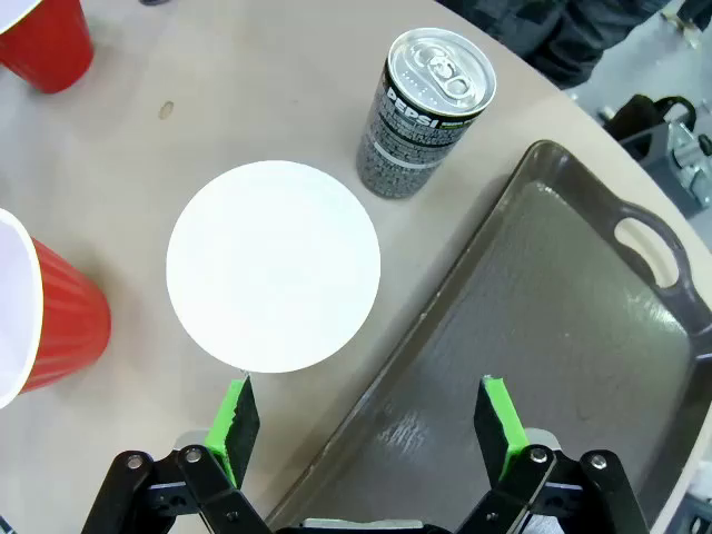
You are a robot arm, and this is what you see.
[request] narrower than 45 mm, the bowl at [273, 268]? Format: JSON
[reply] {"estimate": false}
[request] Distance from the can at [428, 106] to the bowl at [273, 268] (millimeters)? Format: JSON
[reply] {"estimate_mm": 115}
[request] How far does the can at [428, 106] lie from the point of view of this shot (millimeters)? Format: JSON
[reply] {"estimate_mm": 162}
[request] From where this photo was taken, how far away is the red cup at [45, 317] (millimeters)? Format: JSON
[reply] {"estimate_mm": 137}
